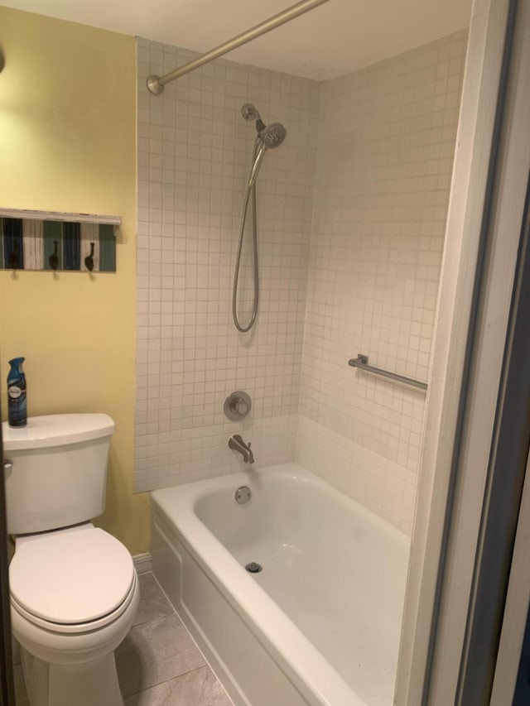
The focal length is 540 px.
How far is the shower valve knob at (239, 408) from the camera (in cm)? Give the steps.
Opposite edges: (237, 390), (237, 422)
Actual size ~ 14.5 cm
Apparent size = 422 - 390 = 32 px
Depth = focal length * actual size / apparent size = 540 * 14.5 / 32 = 244.7 cm
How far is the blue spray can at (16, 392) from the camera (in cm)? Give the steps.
Opposite edges: (15, 357), (18, 427)
Actual size ~ 24.7 cm
Apparent size = sqrt((18 - 15)**2 + (427 - 357)**2) = 70 px
Depth = focal length * actual size / apparent size = 540 * 24.7 / 70 = 190.5 cm
